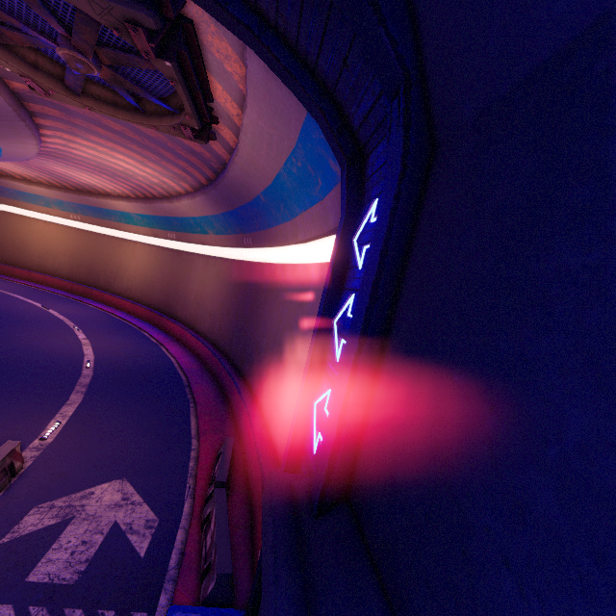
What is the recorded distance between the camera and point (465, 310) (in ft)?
7.00

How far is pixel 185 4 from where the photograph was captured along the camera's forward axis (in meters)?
6.27

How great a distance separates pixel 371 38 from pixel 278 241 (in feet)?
36.2

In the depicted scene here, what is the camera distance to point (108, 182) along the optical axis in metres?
26.9

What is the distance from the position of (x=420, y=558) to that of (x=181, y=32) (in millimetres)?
9622

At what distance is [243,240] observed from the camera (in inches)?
762

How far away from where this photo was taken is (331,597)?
254cm

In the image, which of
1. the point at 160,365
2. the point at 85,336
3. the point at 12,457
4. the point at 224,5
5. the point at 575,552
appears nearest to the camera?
the point at 575,552

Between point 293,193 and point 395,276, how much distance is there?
833 cm

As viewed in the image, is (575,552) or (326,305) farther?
(326,305)

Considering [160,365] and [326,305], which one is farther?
[160,365]

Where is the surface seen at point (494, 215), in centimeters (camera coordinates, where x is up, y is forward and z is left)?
(62, 206, -125)

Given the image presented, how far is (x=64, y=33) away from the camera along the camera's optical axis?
7117 mm

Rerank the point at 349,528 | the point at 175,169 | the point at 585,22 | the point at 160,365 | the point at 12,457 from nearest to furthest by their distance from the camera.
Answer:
the point at 585,22
the point at 349,528
the point at 12,457
the point at 175,169
the point at 160,365

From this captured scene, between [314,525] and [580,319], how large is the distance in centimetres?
320

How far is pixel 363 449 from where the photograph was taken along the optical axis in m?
3.21

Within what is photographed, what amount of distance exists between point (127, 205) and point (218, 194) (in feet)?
60.3

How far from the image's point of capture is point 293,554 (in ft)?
10.1

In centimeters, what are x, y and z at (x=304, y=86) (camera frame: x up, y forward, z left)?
(357, 496, 5)

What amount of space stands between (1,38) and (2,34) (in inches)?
8.1

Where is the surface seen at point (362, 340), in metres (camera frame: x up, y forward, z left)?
(-0.34, 3.25, -0.57)

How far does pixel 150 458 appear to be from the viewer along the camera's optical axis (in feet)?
34.5

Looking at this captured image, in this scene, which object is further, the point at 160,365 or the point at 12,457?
the point at 160,365
